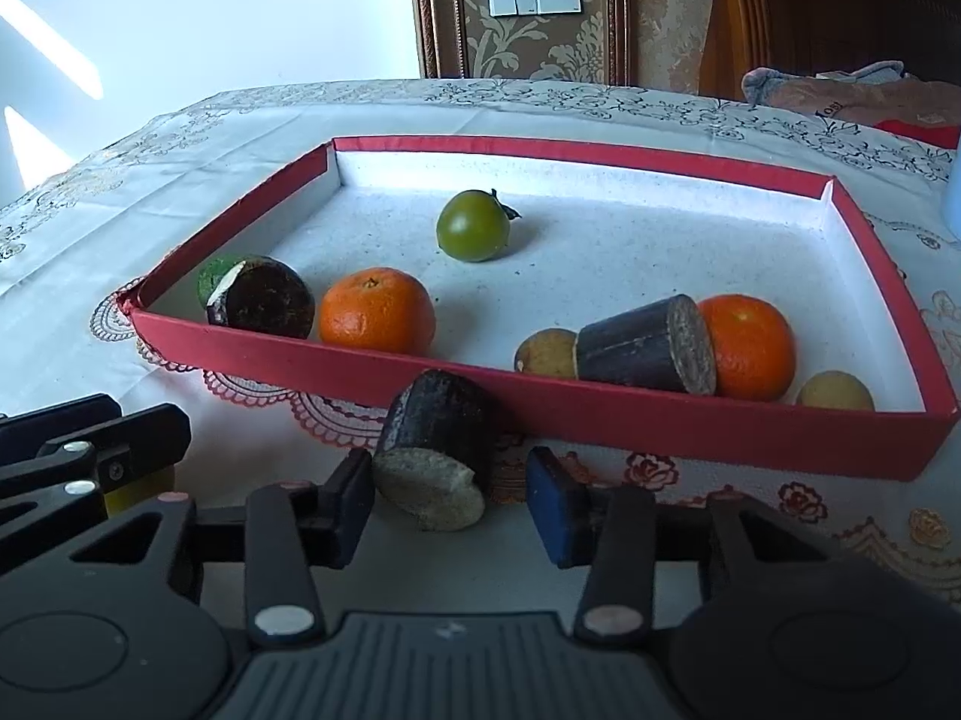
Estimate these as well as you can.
Would you say the dark sugarcane chunk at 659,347 is farther from the viewer than the tray at 617,228, or closer to the viewer? -> closer
Would carrying the dark sugarcane chunk to the green tomato at 471,225 move it farther from the camera or closer to the camera? -> farther
Which direction, right or left, gets the green tomato at 471,225 over to the tray at 617,228? -> right
answer left or right: which way must the dark sugarcane chunk move to be horizontally centred in the image? -> left
On the screen, to get to the dark sugarcane chunk, which vertical direction does the tray at 617,228 need to take? -> down
Is the green tomato at 471,225 too wide to grasp if the fingers open to 20 mm? (yes/no) -> yes
